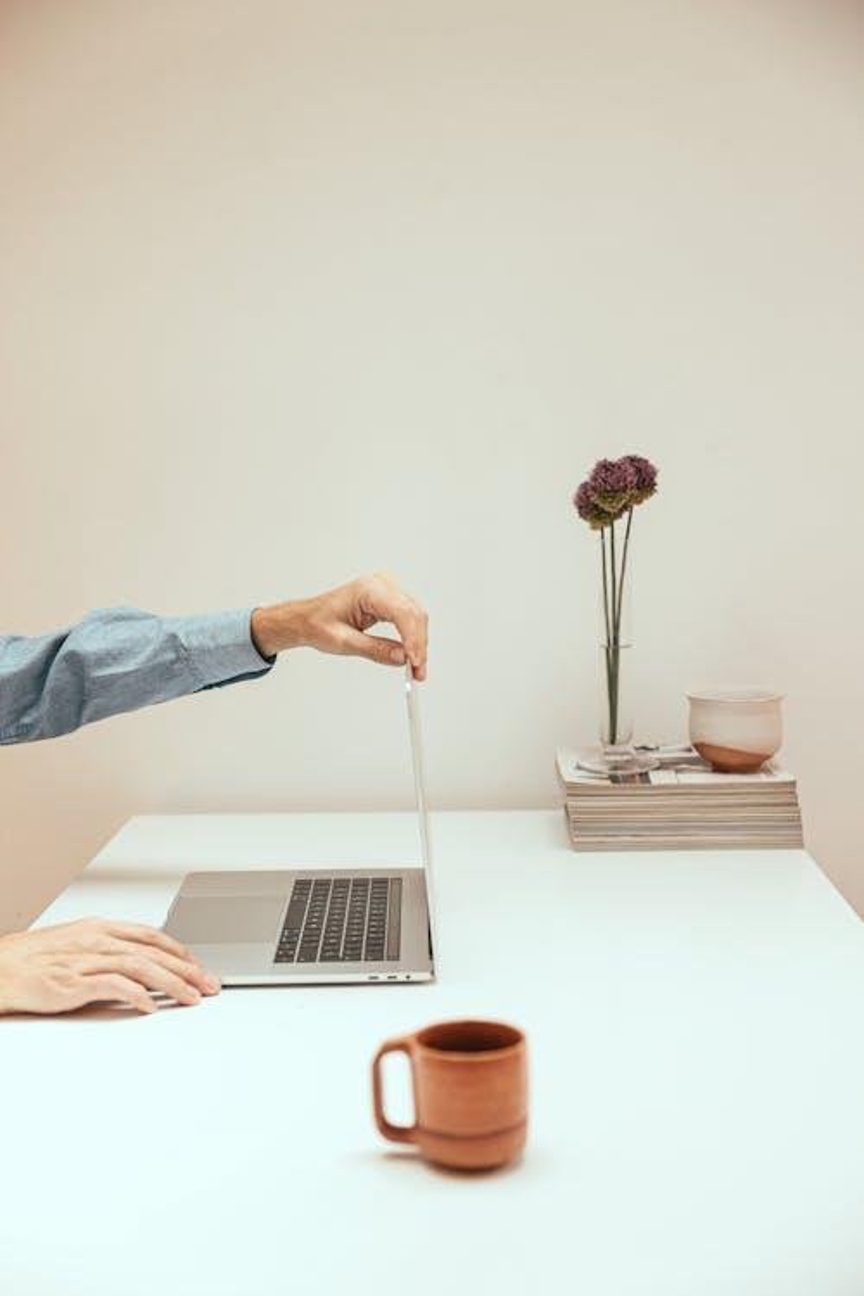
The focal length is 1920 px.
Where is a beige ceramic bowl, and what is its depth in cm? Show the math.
Location: (735, 726)
Opposite edges: (690, 711), (781, 742)
Apparent size = √((781 − 690)² + (742 − 711)²) = 96 px
Real size ≈ 10.0 cm
Distance from the camera = focal length × real size ÷ apparent size = 1920 × 10.0 ÷ 96 = 200.0 cm
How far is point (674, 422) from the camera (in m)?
2.14
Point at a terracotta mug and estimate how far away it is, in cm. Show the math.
Location: (462, 1092)
Opposite edges: (438, 1025), (488, 1168)
Apparent size = √((488 − 438)² + (1168 − 1025)²) = 151 px
Real size ≈ 10.3 cm
Distance from the camera = focal length × real size ÷ apparent size = 1920 × 10.3 ÷ 151 = 131.0 cm
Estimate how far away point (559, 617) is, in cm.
216.8
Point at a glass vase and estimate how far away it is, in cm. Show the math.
Location: (616, 666)
Opposite edges: (614, 526), (617, 773)
Apparent size = √((617 − 614)² + (773 − 526)²) = 247 px
Real size ≈ 26.6 cm
Distance from the camera = focal length × real size ÷ apparent size = 1920 × 26.6 ÷ 247 = 206.8 cm
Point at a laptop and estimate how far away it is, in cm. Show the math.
Location: (317, 914)
Opposite edges: (192, 952), (427, 876)
Apparent size = √((427 − 192)² + (952 − 876)²) = 247 px
Real size ≈ 22.1 cm
Distance from the camera = focal length × real size ÷ apparent size = 1920 × 22.1 ÷ 247 = 171.8 cm
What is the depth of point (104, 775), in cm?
221.4
